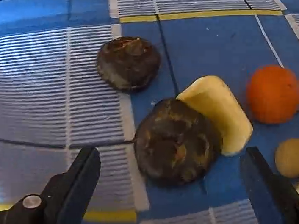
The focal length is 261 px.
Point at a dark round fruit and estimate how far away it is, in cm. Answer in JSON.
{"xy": [129, 63], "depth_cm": 16.9}
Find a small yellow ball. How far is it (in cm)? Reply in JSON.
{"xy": [295, 157], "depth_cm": 14.1}
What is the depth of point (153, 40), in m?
0.21
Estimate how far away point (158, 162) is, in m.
0.13
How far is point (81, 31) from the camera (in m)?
0.21
